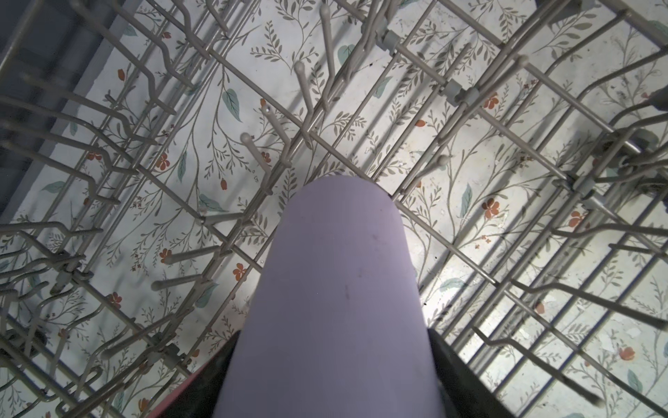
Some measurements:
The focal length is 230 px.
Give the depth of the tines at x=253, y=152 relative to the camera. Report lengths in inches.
Roughly 8.8 in from the viewpoint.
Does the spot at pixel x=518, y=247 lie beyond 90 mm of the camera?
yes
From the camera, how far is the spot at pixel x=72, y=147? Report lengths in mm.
245 mm.
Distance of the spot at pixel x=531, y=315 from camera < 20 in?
yes
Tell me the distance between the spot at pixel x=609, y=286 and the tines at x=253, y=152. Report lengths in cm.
Approximately 33.8 cm.
